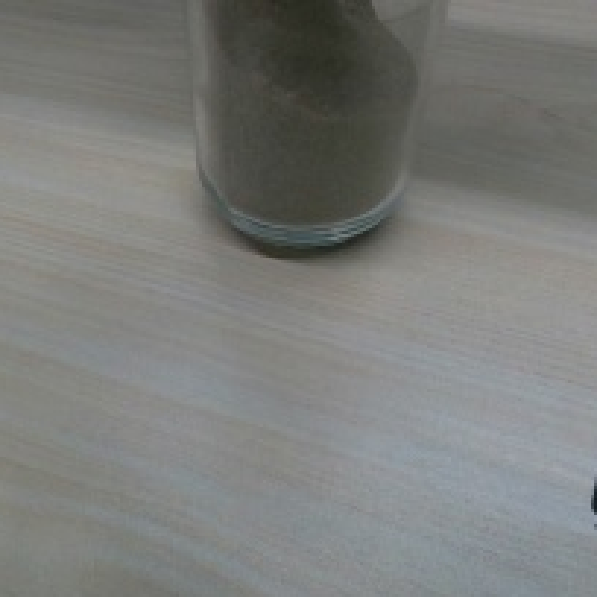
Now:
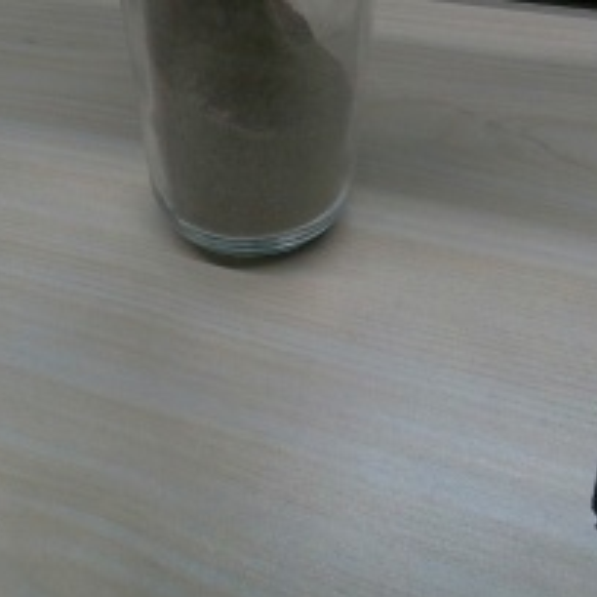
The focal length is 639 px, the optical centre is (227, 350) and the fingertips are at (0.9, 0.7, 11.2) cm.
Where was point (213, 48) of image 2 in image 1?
[277, 24]
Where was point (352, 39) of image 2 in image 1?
[423, 21]
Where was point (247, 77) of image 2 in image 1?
[313, 57]
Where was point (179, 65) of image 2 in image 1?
[242, 41]
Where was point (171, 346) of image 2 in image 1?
[221, 341]
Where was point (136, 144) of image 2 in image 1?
[184, 129]
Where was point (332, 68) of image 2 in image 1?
[395, 50]
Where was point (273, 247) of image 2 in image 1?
[327, 238]
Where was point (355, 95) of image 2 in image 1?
[421, 79]
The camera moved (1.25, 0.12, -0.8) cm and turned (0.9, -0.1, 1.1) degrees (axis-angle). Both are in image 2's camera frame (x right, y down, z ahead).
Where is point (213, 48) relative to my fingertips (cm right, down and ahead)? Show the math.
In image 1: (277, 24)
Lens distortion: small
Corrected for the turn = (277, 24) rotated by (-0.9, 0.1, -1.1) degrees = (272, 36)
Shift in x = 272 − 213 = 59 px
Pixels from centre = 272 − 227 = 45 px
Depth = (focal length × move right − pixels from centre × move ahead) / shift = (639 × 1.25 − 45 × (-0.8)) / 59 = (798.75 − (-36)) / 59 = 834.75 / 59 = 14.1 cm
Right of the camera = (x − centre x) × depth / focal length = (213 − 227) × 14.1 / 639 = -0.3 cm
Down from the camera = (y − centre y) × depth / focal length = (48 − 350) × 14.1 / 639 = -6.7 cm
From the fingertips = (right, down, depth) − fingertips = (-0.3, -6.7, 14.1) − (0.9, 0.7, 11.2) = (-1.2, -7.4, 2.9) cm
Between the fingers? no
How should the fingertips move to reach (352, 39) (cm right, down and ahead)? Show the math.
In image 1: (423, 21)
Lens distortion: small
Corrected for the turn = (423, 21) rotated by (-0.9, 0.1, -1.1) degrees = (416, 30)
Shift in x = 416 − 352 = 64 px
Pixels from centre = 416 − 227 = 189 px
Depth = (focal length × move right − pixels from centre × move ahead) / shift = (639 × 1.25 − 189 × (-0.8)) / 64 = (798.75 − (-151.2)) / 64 = 949.95 / 64 = 14.8 cm
Right of the camera = (x − centre x) × depth / focal length = (352 − 227) × 14.8 / 639 = 2.9 cm
Down from the camera = (y − centre y) × depth / focal length = (39 − 350) × 14.8 / 639 = -7.2 cm
From the fingertips = (right, down, depth) − fingertips = (2.9, -7.2, 14.8) − (0.9, 0.7, 11.2) = (2.0, -7.9, 3.6) cm
Between the fingers? no
